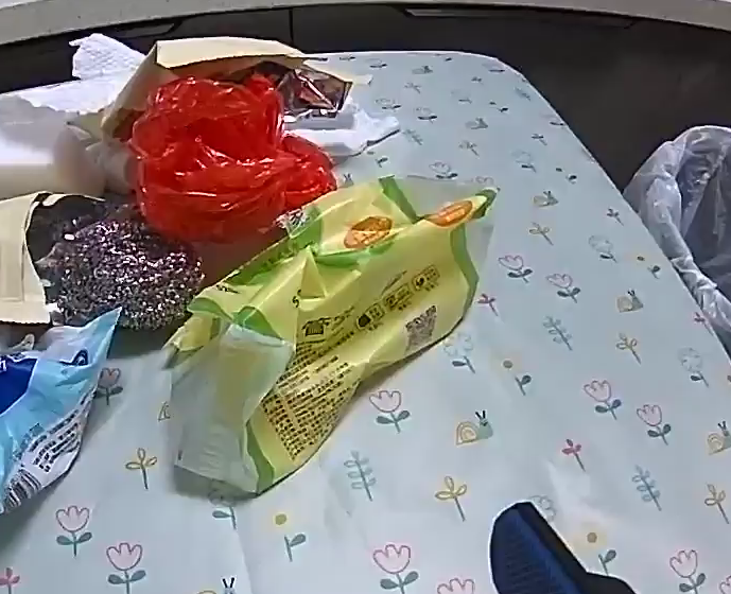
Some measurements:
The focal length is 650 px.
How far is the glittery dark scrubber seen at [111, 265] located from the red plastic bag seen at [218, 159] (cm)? 7.2
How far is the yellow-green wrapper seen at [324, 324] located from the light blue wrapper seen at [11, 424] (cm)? 13.9
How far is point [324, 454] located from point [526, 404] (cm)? 10.1
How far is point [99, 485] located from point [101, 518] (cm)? 1.7
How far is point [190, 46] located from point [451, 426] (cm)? 21.4
